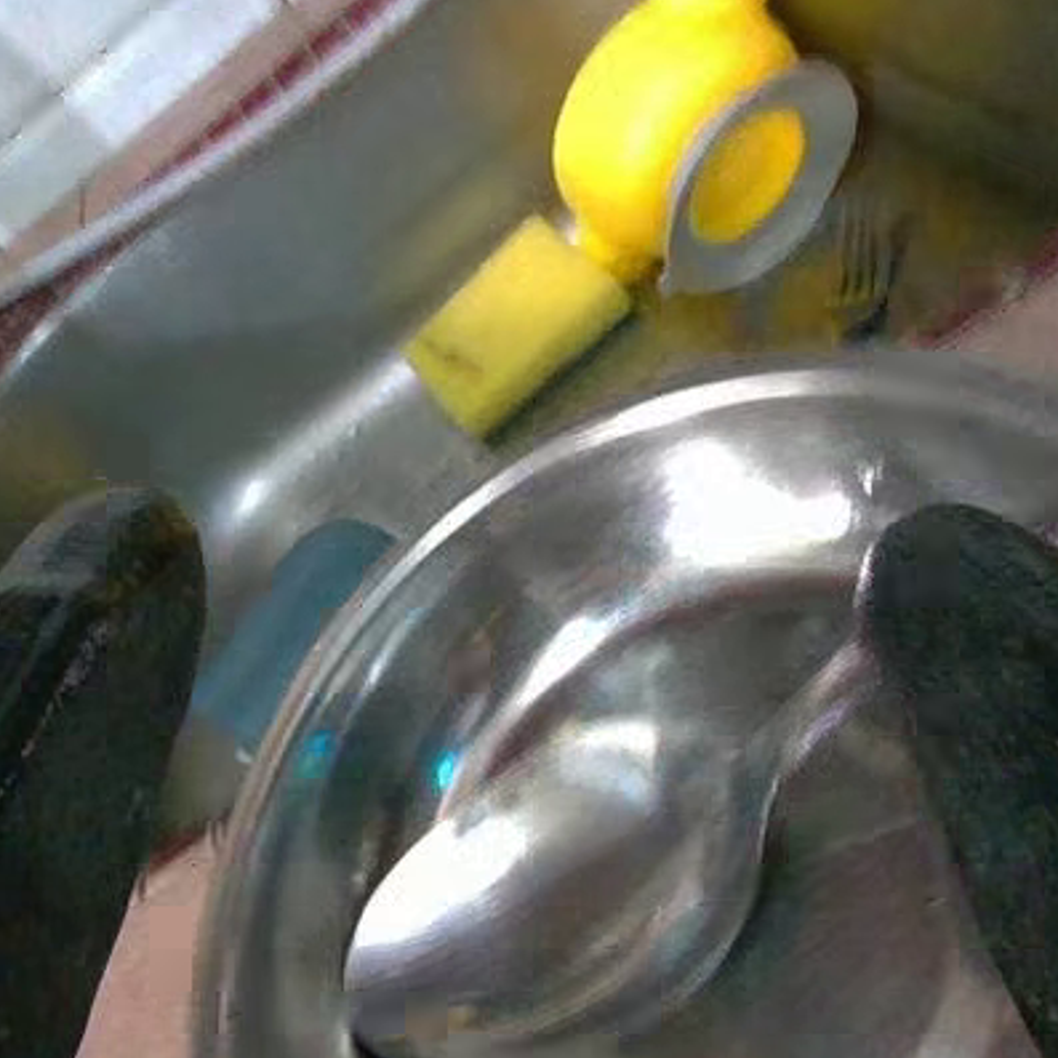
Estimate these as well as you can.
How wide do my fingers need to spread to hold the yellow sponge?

86 millimetres

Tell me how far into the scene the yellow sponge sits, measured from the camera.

453 millimetres

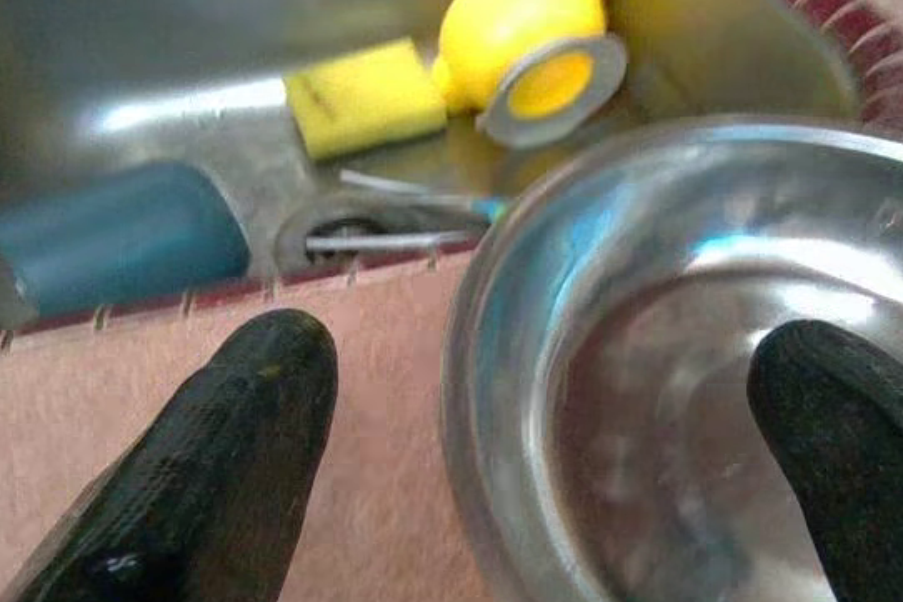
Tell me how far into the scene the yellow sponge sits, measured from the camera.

410 millimetres

